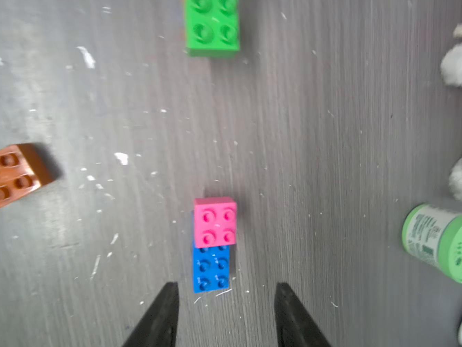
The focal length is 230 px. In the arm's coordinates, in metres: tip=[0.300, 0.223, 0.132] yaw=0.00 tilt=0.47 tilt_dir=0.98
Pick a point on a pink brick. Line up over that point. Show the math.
Pink brick: pixel (215, 222)
Spot straight below the gripper: (207, 223)
Gap right in the image ~ 0.006 m
Gap up in the image ~ 0.000 m
Image right, in the arm's axes = (cos(yaw), sin(yaw)) = (cos(0.00), sin(0.00)) = (1.000, 0.000)
Image up, in the arm's axes = (-sin(yaw), cos(yaw)) = (0.000, 1.000)
Move = gap right * image right + gap up * image up = 0.006 * (1.000, 0.000) + 0.000 * (0.000, 1.000) = (0.006, 0.000) m
New position = tip + move = (0.300, 0.223) + (0.006, 0.000) = (0.306, 0.223) m
Distance to move = sqrt(0.006**2 + 0.000**2) = 0.006 m
Lined up to begin with (within 0.02 m)? 0.006 < 0.02, so yes
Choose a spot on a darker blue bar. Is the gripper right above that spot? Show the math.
Darker blue bar: pixel (210, 267)
Spot straight below the gripper: (207, 223)
Gap right in the image ~ 0.005 m
Gap up in the image ~ -0.039 m
Image right, in the arm's axes = (cos(yaw), sin(yaw)) = (cos(0.00), sin(0.00)) = (1.000, 0.000)
Image up, in the arm's axes = (-sin(yaw), cos(yaw)) = (0.000, 1.000)
Move = gap right * image right + gap up * image up = 0.005 * (1.000, 0.000) + (-0.039) * (0.000, 1.000) = (0.005, -0.039) m
New position = tip + move = (0.300, 0.223) + (0.005, -0.039) = (0.305, 0.184) m
Distance to move = sqrt(0.005**2 + (-0.039)**2) = 0.039 m
Lined up (within 0.02 m)? 0.039 >= 0.02, so no
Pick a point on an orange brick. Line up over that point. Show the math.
Orange brick: pixel (8, 174)
Spot straight below the gripper: (207, 223)
Gap right in the image ~ -0.131 m
Gap up in the image ~ 0.035 m
Image right, in the arm's axes = (cos(yaw), sin(yaw)) = (cos(0.00), sin(0.00)) = (1.000, 0.000)
Image up, in the arm's axes = (-sin(yaw), cos(yaw)) = (0.000, 1.000)
Move = gap right * image right + gap up * image up = -0.131 * (1.000, 0.000) + 0.035 * (0.000, 1.000) = (-0.131, 0.035) m
New position = tip + move = (0.300, 0.223) + (-0.131, 0.035) = (0.169, 0.258) m
Distance to move = sqrt((-0.131)**2 + 0.035**2) = 0.136 m
Lined up to begin with (within 0.02 m)? 0.136 >= 0.02, so no
